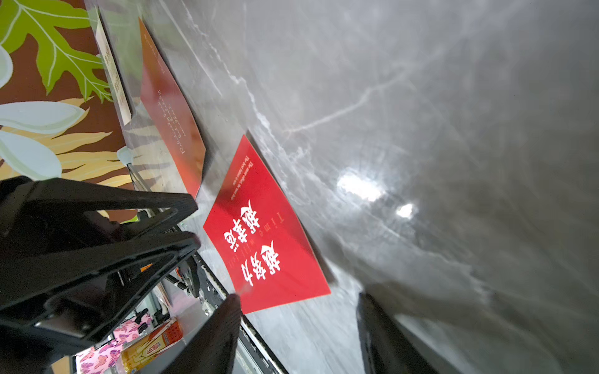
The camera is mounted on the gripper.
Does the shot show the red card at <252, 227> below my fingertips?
No.
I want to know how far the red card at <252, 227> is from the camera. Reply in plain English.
Somewhere near 0.150 m.
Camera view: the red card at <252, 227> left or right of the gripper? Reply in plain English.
Going by the photo, left.
